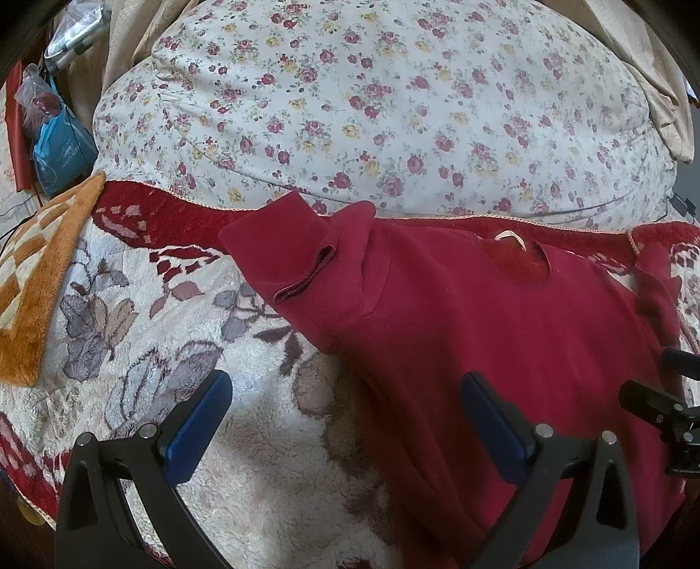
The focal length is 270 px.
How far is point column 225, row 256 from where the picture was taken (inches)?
12.1 in from the camera.

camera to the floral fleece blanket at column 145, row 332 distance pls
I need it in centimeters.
The camera is 21.5 cm from the floral fleece blanket at column 145, row 332.

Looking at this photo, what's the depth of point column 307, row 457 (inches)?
The depth is 5.2 in.

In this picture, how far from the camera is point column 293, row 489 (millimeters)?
119 mm.

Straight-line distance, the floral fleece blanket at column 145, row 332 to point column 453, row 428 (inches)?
Around 11.1 in, point to point.

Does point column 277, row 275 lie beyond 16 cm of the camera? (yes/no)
yes

